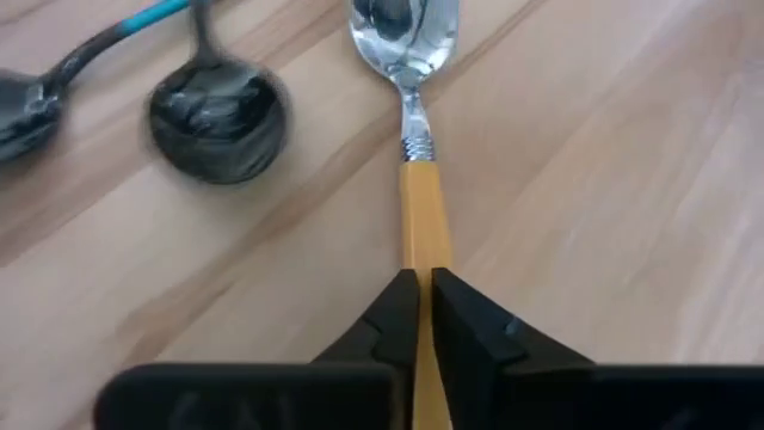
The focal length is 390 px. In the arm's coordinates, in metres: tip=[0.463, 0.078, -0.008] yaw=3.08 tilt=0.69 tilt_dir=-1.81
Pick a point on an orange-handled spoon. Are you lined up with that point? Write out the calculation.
Orange-handled spoon: at (417, 179)
Spot straight below the gripper: (420, 282)
Error right in the image ~ -0.004 m
Error up in the image ~ 0.026 m
Image right, in the arm's axes = (cos(yaw), sin(yaw)) = (cos(3.08), sin(3.08)) = (-0.998, 0.062)
Image up, in the arm's axes = (-sin(yaw), cos(yaw)) = (-0.062, -0.998)
Move = error right * image right + error up * image up = -0.004 * (-0.998, 0.062) + 0.026 * (-0.062, -0.998) = (0.002, -0.026) m
New position = tip + move = (0.463, 0.078) + (0.002, -0.026) = (0.465, 0.052) m
Length of the move = sqrt(0.002**2 + (-0.026)**2) = 0.026 m
Lined up (within 0.02 m)? 0.026 >= 0.02, so no
